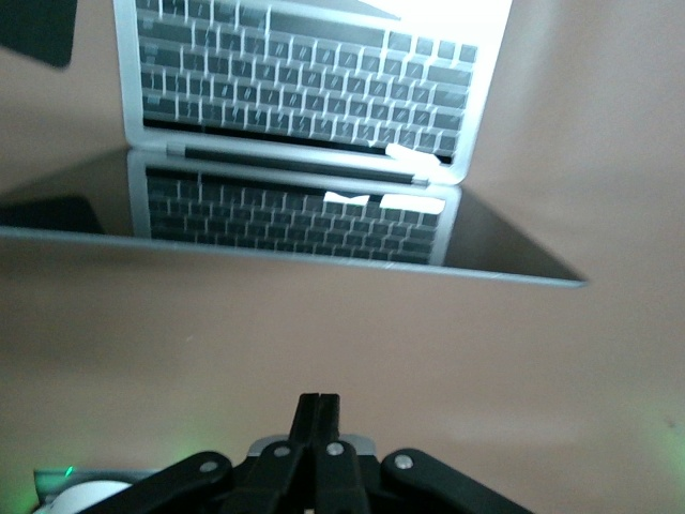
is the camera less than 20 centimetres away from pixel (146, 464) -> no
Quick one: pixel (95, 36) or pixel (661, 416), which is farther out from the camera? -> pixel (661, 416)
Please give distance of pixel (661, 416) from pixel (194, 293). [cm] -> 63.1 centimetres
Check whether pixel (178, 81) lies at a greater depth than pixel (194, 293). -> no
In this picture, how far from the camera is pixel (280, 17)? [cm] -> 32.0 centimetres
how far is pixel (95, 36) from pixel (178, 81) in real life
[cm] -> 6.7 centimetres
Please report the distance between the lens and pixel (29, 103). [cm] -> 33.3 centimetres
how far apart pixel (280, 17) and pixel (146, 464)
[cm] -> 52.1 centimetres
